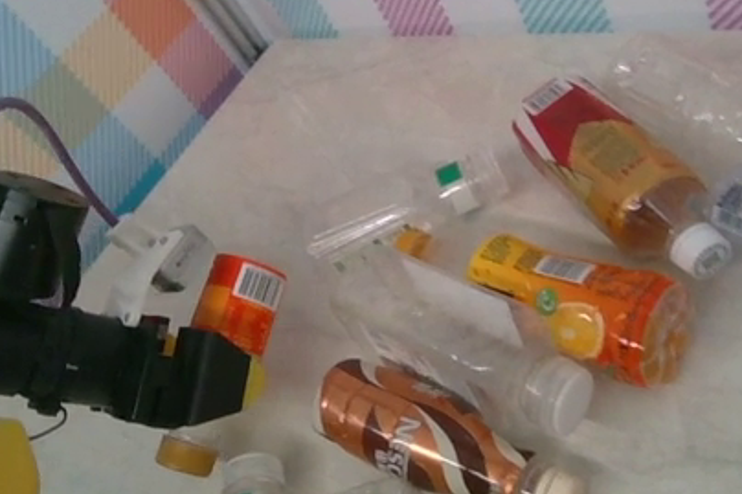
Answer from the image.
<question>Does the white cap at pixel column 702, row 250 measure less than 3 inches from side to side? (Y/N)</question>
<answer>Y</answer>
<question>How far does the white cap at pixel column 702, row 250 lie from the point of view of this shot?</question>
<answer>Roughly 41.4 centimeters from the viewpoint.</answer>
